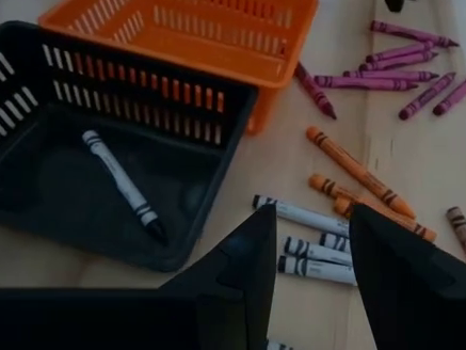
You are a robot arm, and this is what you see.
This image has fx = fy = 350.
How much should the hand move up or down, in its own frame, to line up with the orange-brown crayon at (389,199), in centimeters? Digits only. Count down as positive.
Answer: 4.5
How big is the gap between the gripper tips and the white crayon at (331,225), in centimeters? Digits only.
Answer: 9.6
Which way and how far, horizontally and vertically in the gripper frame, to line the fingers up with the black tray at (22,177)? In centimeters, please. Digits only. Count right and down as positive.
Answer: [-15.9, 2.3]
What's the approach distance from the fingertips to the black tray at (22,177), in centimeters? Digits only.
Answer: 8.4
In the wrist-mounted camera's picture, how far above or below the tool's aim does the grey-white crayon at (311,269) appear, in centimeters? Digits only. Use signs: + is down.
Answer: 6.3
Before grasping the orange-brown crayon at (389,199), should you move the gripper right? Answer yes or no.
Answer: Yes
